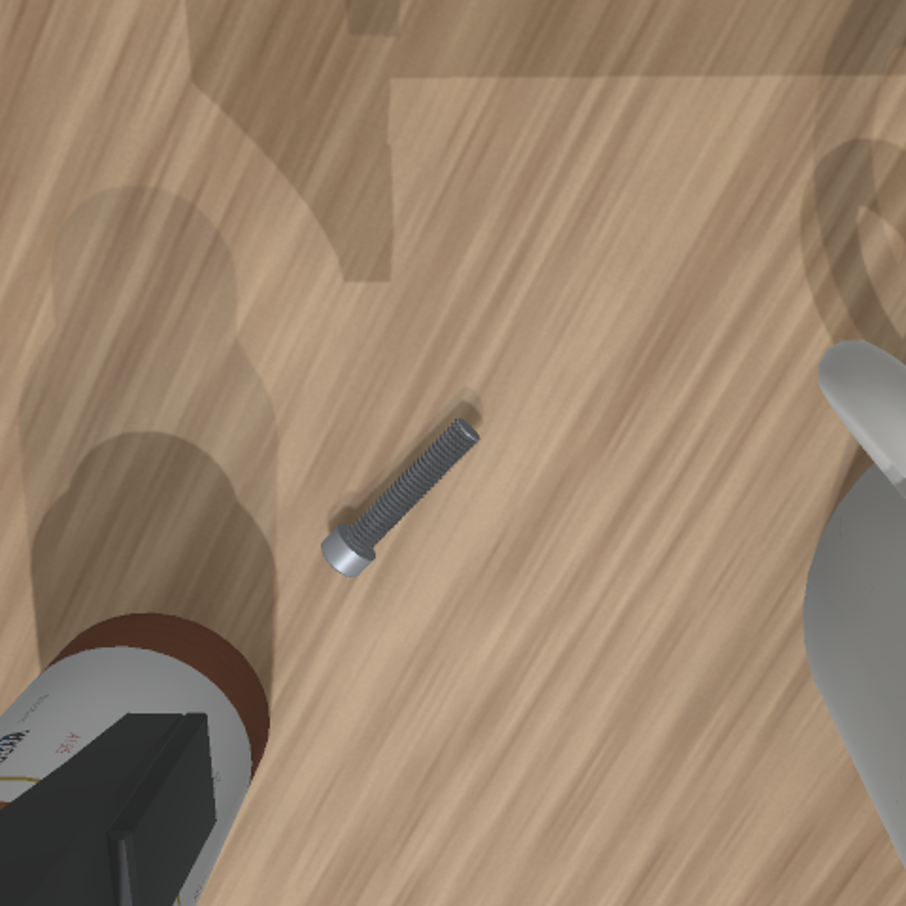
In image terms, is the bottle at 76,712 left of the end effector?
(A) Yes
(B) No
A

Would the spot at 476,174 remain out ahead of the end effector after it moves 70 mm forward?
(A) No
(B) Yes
B

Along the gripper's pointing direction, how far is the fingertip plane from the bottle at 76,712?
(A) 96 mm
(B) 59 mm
B

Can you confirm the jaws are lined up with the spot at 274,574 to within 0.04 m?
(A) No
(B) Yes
A

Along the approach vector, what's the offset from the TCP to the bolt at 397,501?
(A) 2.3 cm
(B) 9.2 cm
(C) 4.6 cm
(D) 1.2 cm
B

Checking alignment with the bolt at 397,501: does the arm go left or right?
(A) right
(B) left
B

